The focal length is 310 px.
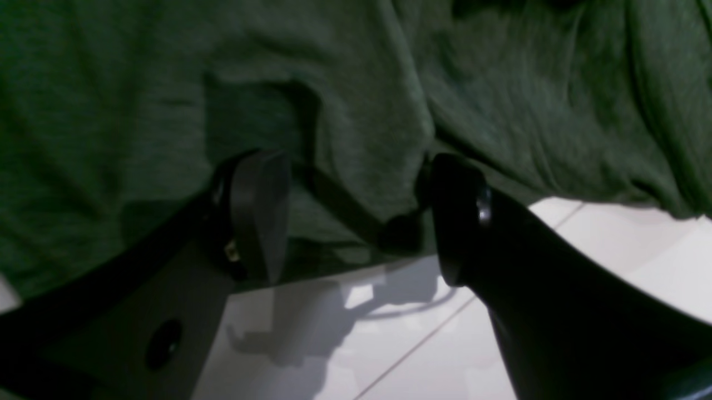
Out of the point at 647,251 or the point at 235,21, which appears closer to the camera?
the point at 235,21

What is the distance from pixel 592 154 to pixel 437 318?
10.7 cm

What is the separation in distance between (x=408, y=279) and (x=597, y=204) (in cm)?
9.5

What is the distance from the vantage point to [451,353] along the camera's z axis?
17.6cm

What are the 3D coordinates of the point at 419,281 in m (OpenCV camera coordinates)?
(0.032, 0.042, 0.156)

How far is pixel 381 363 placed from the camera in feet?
0.567

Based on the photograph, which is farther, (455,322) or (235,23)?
(455,322)

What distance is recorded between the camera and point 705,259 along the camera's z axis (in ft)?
0.554

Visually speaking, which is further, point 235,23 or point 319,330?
point 319,330

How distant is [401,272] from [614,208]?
4.25 inches

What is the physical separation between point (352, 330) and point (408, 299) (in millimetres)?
34

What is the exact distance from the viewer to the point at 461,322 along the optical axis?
0.552ft

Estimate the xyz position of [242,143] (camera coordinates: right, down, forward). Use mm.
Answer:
(-44, -22, 118)

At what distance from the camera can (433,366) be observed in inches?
6.99

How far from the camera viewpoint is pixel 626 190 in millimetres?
133

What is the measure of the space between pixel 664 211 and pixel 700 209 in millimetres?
13

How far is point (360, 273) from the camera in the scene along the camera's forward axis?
0.151 meters

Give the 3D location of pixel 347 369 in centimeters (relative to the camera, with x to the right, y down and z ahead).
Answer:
(-0.5, 9.5, 17.2)

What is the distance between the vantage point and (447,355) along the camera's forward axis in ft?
0.578

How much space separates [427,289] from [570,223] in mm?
76

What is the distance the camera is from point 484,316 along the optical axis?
16.8cm
